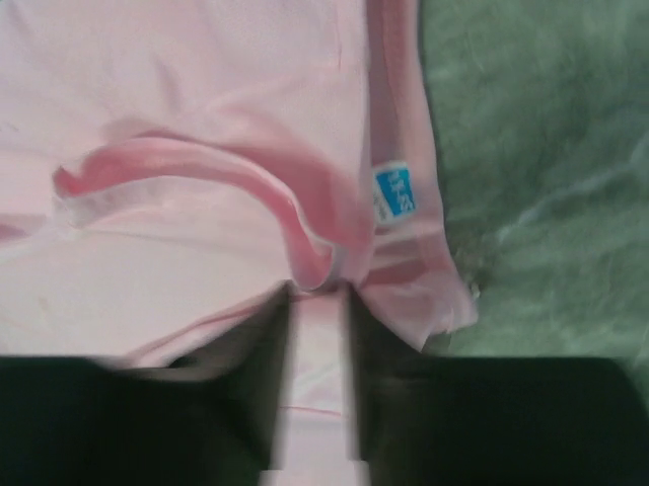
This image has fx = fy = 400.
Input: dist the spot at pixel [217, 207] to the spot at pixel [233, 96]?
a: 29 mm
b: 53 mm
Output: b
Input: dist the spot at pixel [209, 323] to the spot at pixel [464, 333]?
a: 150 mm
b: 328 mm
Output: a
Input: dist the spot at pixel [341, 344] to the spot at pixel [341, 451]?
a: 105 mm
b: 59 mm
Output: a
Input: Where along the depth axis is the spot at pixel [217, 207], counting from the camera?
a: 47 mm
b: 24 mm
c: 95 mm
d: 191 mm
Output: d
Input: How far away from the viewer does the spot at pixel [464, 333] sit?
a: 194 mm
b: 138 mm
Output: a
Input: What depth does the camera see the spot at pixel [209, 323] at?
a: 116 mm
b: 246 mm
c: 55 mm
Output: b
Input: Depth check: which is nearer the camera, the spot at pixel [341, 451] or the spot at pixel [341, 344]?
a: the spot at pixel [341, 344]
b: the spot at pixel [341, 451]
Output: a
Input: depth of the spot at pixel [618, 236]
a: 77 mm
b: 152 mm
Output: b
